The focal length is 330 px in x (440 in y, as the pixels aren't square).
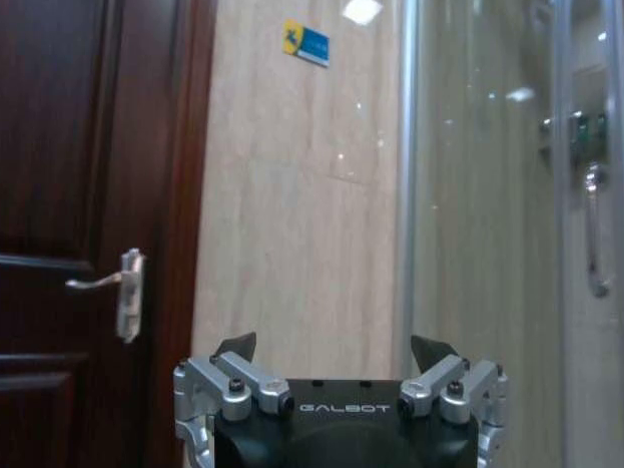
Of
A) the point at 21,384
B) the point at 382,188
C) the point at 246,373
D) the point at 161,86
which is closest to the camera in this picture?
the point at 246,373

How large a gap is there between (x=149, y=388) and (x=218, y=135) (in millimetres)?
391

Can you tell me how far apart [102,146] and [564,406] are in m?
0.909

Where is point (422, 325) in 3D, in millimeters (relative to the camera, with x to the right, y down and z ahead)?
(274, 168, 790)

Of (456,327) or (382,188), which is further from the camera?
(382,188)

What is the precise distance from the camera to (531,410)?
532 mm

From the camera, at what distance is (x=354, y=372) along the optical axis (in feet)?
2.531

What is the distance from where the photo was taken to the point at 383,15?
0.890 meters

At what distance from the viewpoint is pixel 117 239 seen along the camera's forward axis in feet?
2.223

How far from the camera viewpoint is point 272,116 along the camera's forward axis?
0.736 metres

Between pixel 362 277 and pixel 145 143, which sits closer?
pixel 145 143

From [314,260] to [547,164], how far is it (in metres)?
0.470

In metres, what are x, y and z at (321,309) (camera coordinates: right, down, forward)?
(0.024, 0.130, 0.749)

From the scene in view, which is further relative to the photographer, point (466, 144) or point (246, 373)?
point (466, 144)

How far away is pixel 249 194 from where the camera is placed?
702mm

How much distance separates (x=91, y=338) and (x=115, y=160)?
273 mm

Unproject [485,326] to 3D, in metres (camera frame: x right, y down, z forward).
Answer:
(0.343, 0.136, 0.627)

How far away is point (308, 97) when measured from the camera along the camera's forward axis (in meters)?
0.777

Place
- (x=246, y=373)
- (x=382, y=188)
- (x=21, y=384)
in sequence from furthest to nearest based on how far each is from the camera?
(x=382, y=188)
(x=21, y=384)
(x=246, y=373)

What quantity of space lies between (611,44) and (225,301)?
748mm

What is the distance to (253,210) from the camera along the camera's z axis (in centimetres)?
70.3

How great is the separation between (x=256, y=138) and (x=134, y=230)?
0.297 metres

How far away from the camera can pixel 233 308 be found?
2.204 ft
